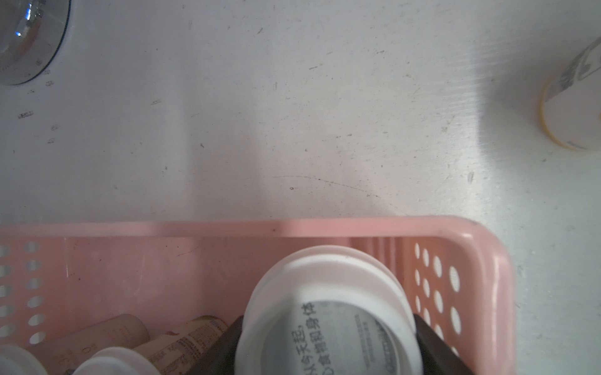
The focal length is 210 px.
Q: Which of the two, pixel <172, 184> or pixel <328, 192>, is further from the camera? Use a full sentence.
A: Of pixel <172, 184> and pixel <328, 192>, the one with the larger depth is pixel <172, 184>.
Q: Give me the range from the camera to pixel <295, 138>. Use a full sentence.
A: From the lens, pixel <295, 138> is about 159 mm away.
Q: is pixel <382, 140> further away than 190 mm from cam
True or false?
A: False
